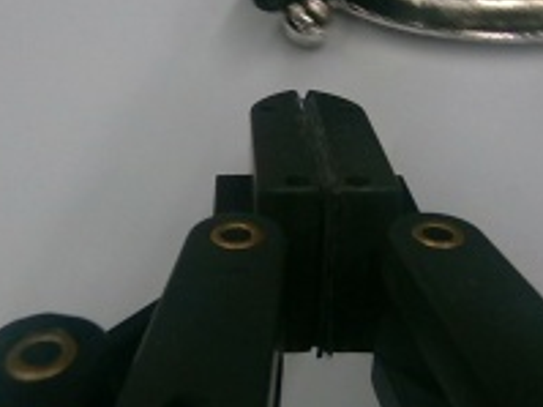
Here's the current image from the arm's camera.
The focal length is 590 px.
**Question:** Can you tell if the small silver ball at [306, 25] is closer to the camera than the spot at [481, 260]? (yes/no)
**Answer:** No

